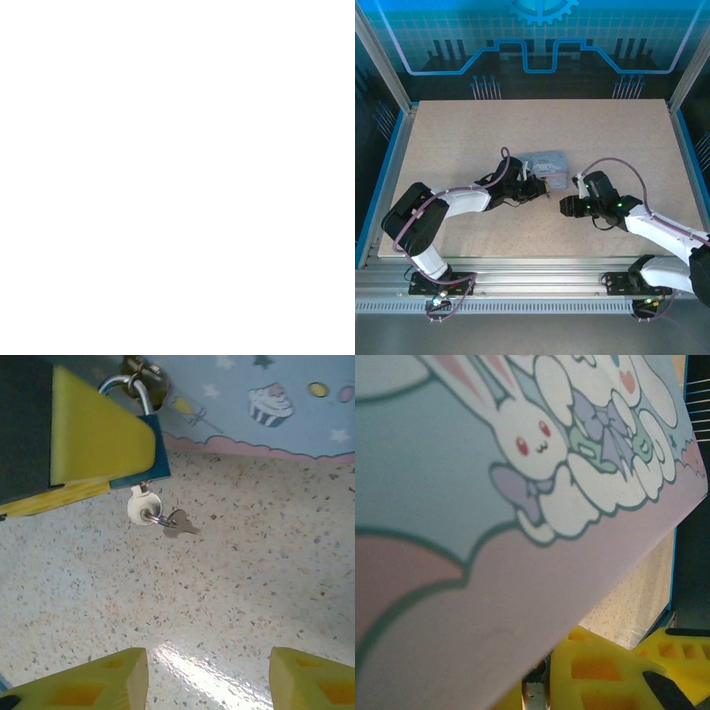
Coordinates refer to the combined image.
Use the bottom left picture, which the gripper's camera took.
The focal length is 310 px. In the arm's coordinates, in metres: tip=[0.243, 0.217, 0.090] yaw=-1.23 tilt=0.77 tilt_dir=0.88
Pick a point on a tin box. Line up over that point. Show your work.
Tin box: at (281, 402)
Going straight down, the gripper lands at: (276, 637)
Gap right in the image ≈ 0.024 m
Gap up in the image ≈ 0.086 m
Image right, in the arm's axes = (cos(yaw), sin(yaw)) = (cos(-1.23), sin(-1.23)) = (0.334, -0.942)
Image up, in the arm's axes = (-sin(yaw), cos(yaw)) = (0.942, 0.334)
Move = gap right · image right + gap up · image up = 0.024 · (0.334, -0.942) + 0.086 · (0.942, 0.334) = (0.089, 0.006) m
New position = tip + move = (0.243, 0.217) + (0.089, 0.006) = (0.332, 0.223) m
Length of the move = √(0.089² + 0.006²) = 0.089 m
Already lined up (within 0.02 m)? 0.089 ≥ 0.02, so no
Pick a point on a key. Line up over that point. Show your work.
Key: at (144, 504)
Going straight down, the gripper lands at: (276, 637)
Gap right in the image ≈ -0.032 m
Gap up in the image ≈ 0.057 m
Image right, in the arm's axes = (cos(yaw), sin(yaw)) = (cos(-1.23), sin(-1.23)) = (0.334, -0.942)
Image up, in the arm's axes = (-sin(yaw), cos(yaw)) = (0.942, 0.334)
Move = gap right · image right + gap up · image up = -0.032 · (0.334, -0.942) + 0.057 · (0.942, 0.334) = (0.043, 0.049) m
New position = tip + move = (0.243, 0.217) + (0.043, 0.049) = (0.286, 0.266) m
Length of the move = √(0.043² + 0.049²) = 0.065 m
Already lined up (within 0.02 m)? 0.065 ≥ 0.02, so no
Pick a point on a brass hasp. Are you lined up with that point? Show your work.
Brass hasp: at (143, 370)
Going straight down, the gripper lands at: (276, 637)
Gap right in the image ≈ -0.022 m
Gap up in the image ≈ 0.104 m
Image right, in the arm's axes = (cos(yaw), sin(yaw)) = (cos(-1.23), sin(-1.23)) = (0.334, -0.942)
Image up, in the arm's axes = (-sin(yaw), cos(yaw)) = (0.942, 0.334)
Move = gap right · image right + gap up · image up = -0.022 · (0.334, -0.942) + 0.104 · (0.942, 0.334) = (0.091, 0.055) m
New position = tip + move = (0.243, 0.217) + (0.091, 0.055) = (0.334, 0.272) m
Length of the move = √(0.091² + 0.055²) = 0.106 m
Lined up (within 0.02 m)? 0.106 ≥ 0.02, so no
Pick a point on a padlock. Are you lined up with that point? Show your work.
Padlock: at (160, 462)
Going straight down, the gripper lands at: (276, 637)
Gap right in the image ≈ -0.021 m
Gap up in the image ≈ 0.070 m
Image right, in the arm's axes = (cos(yaw), sin(yaw)) = (cos(-1.23), sin(-1.23)) = (0.334, -0.942)
Image up, in the arm's axes = (-sin(yaw), cos(yaw)) = (0.942, 0.334)
Move = gap right · image right + gap up · image up = -0.021 · (0.334, -0.942) + 0.070 · (0.942, 0.334) = (0.059, 0.043) m
New position = tip + move = (0.243, 0.217) + (0.059, 0.043) = (0.302, 0.260) m
Length of the move = √(0.059² + 0.043²) = 0.073 m
Lined up (within 0.02 m)? 0.073 ≥ 0.02, so no
